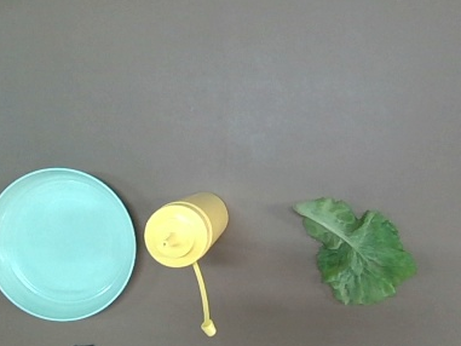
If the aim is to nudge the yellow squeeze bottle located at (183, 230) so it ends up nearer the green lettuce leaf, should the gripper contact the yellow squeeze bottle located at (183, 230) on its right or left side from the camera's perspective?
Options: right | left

left

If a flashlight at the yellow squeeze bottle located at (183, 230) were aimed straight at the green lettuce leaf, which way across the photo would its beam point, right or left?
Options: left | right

right

